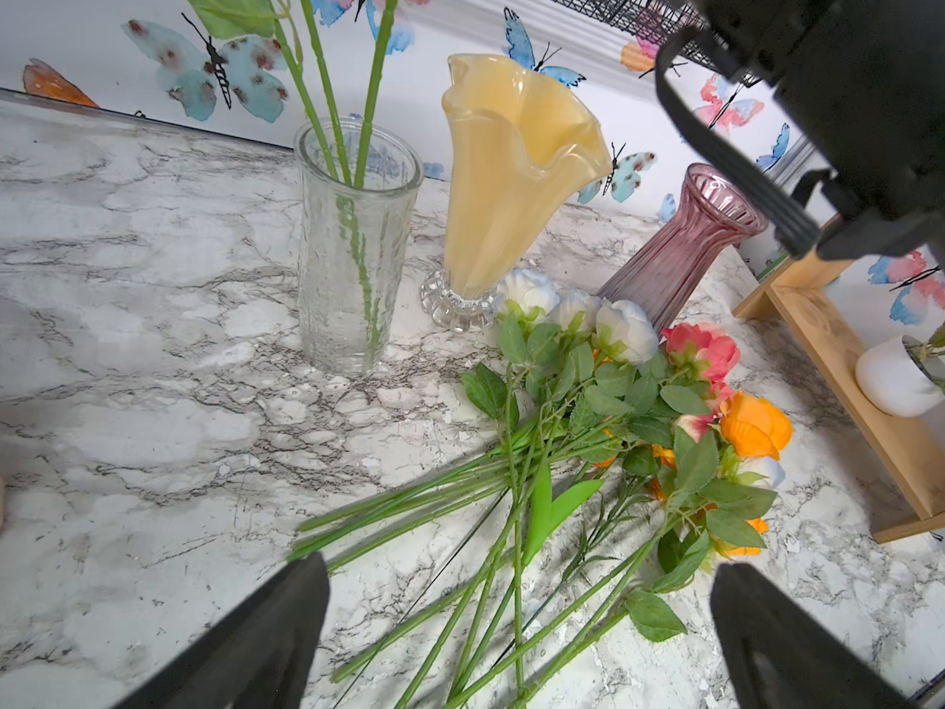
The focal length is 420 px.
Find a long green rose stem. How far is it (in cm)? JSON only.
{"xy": [366, 127], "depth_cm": 27.1}
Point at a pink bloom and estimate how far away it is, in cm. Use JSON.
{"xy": [700, 346], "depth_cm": 47.1}
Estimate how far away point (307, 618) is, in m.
0.092
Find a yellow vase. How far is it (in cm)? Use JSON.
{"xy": [519, 155], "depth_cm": 29.5}
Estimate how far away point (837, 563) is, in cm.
49.9
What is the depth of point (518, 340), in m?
0.457
